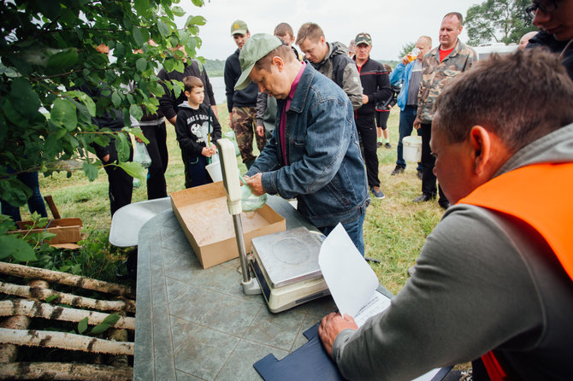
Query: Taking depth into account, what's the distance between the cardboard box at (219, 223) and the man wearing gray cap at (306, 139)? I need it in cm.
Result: Approx. 54.0 cm
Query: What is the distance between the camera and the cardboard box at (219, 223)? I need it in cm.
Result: Approx. 150.4 cm
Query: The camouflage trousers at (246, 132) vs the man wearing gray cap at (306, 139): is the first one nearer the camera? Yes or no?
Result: No
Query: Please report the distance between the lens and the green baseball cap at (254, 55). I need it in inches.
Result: Approx. 51.8 in
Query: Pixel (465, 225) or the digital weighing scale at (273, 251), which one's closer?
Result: Pixel (465, 225)
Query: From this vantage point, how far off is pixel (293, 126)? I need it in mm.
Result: Approx. 1406 mm
